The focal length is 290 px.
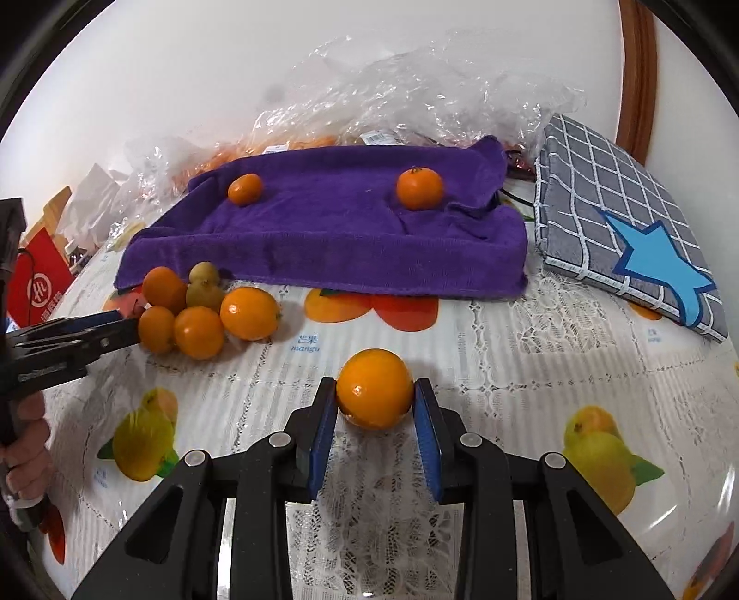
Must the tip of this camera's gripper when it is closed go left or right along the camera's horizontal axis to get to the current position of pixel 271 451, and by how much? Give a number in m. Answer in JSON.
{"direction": "left", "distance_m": 0.030}

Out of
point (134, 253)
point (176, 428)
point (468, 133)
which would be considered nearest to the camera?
point (176, 428)

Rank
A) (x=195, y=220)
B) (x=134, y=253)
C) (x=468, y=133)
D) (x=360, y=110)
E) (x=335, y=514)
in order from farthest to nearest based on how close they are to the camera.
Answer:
(x=360, y=110)
(x=468, y=133)
(x=195, y=220)
(x=134, y=253)
(x=335, y=514)

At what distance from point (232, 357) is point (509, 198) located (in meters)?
0.303

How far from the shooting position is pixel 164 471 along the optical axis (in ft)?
0.335

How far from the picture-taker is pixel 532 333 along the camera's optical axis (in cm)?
15.1

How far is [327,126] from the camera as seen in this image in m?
0.360

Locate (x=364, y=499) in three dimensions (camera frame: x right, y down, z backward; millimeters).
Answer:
(-4, 77, -100)

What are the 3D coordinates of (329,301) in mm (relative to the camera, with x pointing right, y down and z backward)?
(-29, -8, -178)

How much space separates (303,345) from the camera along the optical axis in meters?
0.158

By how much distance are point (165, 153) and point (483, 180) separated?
46.9 centimetres

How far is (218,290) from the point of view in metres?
0.173

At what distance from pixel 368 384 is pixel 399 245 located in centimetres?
8.6

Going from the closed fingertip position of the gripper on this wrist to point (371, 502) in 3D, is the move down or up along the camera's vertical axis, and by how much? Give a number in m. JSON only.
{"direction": "down", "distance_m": 0.041}

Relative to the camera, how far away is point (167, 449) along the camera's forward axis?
111 millimetres

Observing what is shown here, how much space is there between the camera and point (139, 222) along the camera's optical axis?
1.031ft

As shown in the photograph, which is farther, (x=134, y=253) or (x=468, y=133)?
(x=468, y=133)

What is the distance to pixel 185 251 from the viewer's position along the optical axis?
0.623ft

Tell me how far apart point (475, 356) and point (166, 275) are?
21.2 centimetres

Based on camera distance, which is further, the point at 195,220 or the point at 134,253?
the point at 195,220

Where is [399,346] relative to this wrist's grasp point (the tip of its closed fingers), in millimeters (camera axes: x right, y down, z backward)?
(12, -19, -24)

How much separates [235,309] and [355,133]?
315 millimetres

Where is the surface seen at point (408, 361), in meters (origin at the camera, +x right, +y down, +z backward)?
(0.017, 0.025, -0.147)

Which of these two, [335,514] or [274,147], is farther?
[274,147]

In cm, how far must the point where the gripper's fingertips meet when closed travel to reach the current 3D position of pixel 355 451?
3.0

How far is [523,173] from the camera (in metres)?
0.309

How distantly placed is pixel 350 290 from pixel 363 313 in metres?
0.018
